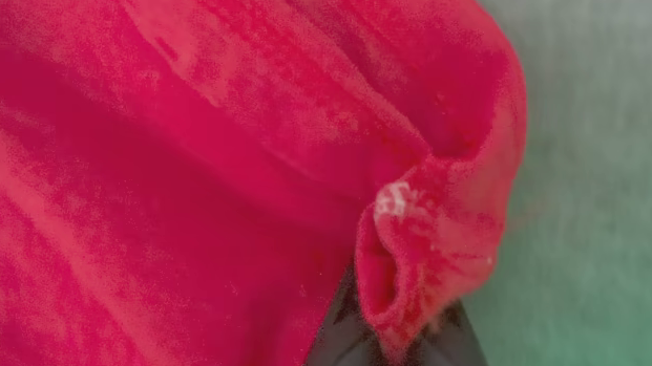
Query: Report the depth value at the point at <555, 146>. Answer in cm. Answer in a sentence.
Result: Along the camera's viewing axis, the point at <555, 146> is 9.2 cm out.
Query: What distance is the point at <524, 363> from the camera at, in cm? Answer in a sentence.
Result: The distance from the camera to the point at <524, 363> is 9.6 cm.
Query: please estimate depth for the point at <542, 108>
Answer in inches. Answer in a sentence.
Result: Relative to the camera, the point at <542, 108> sits at a depth of 3.6 in.
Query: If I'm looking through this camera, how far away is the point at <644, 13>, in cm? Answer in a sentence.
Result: The point at <644, 13> has a depth from the camera of 8.8 cm.
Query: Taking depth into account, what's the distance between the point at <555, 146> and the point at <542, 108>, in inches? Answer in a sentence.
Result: Going straight from the point at <555, 146> to the point at <542, 108> covers 0.3 in.
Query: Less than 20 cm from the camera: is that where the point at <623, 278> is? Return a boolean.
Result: True
